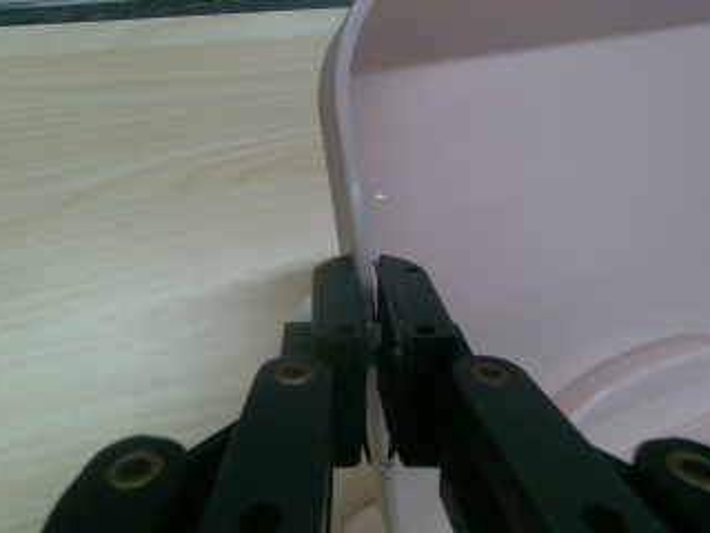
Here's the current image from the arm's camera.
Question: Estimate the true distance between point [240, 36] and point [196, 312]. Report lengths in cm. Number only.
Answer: 17.8

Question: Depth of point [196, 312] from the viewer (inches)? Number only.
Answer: 10.2

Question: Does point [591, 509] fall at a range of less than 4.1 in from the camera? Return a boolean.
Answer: true

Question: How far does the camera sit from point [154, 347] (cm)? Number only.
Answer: 24.9

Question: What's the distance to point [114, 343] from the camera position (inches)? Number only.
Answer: 9.6

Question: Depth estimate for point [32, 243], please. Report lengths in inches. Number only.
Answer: 9.6

